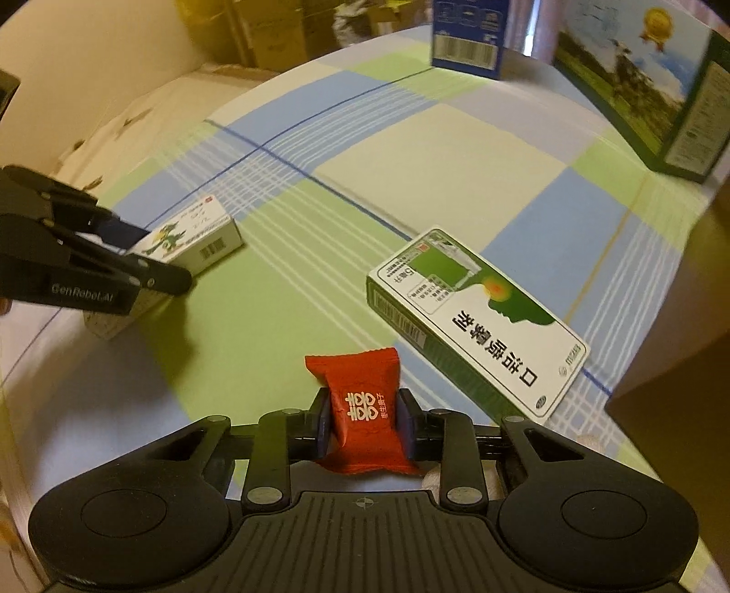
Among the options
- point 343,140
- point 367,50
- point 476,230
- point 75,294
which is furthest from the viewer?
point 367,50

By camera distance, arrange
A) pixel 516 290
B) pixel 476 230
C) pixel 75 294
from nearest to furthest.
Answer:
pixel 75 294 → pixel 516 290 → pixel 476 230

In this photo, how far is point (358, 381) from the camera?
0.378 feet

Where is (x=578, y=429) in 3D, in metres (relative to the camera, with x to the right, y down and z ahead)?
(0.111, 0.059, 0.145)

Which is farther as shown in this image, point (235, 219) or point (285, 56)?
point (285, 56)

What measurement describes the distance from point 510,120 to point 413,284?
0.241 meters

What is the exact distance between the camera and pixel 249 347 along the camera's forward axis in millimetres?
171

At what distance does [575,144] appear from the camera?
0.256 m

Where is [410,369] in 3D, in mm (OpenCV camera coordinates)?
(23, 27, 165)

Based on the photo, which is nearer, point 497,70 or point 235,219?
point 235,219

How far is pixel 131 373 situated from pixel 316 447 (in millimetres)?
148

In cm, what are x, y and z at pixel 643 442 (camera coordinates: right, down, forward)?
(14.9, 6.8, 12.7)

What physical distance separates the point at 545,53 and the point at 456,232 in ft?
1.493

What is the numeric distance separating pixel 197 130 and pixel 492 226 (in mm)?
294

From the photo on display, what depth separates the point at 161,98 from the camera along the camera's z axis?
97.1 centimetres

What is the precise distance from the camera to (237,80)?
3.056 ft

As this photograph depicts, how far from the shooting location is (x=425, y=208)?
0.216 meters

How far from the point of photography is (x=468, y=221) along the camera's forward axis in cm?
21.0

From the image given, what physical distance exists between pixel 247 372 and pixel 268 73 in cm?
112.6

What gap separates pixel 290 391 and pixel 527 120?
32.4cm

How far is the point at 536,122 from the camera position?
271 mm

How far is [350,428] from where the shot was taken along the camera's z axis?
0.108m

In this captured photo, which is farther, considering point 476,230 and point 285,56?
point 285,56
